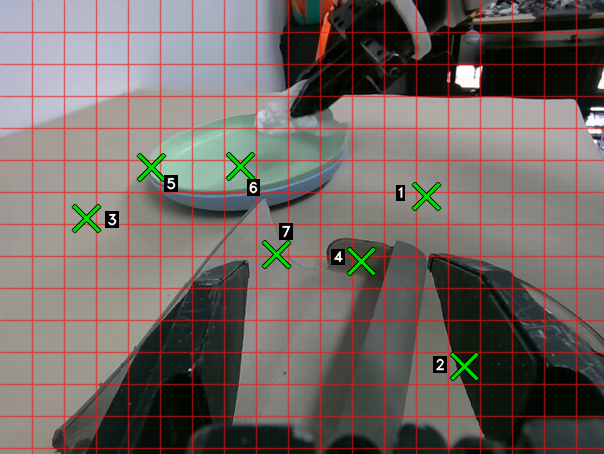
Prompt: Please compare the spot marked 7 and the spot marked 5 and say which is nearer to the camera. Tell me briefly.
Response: Going with the spot marked 7.

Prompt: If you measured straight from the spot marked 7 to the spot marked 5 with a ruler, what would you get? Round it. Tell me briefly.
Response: 0.17 m or so.

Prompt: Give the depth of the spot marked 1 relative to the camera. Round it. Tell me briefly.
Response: Estimated at 0.30 m.

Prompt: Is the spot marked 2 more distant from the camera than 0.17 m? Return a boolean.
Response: False

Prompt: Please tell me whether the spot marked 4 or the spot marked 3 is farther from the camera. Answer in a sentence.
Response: The spot marked 3 is deeper.

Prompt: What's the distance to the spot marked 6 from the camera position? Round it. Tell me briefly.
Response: Approximately 0.37 m.

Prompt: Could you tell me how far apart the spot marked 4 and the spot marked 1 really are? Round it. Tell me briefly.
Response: Looks like 0.11 m.

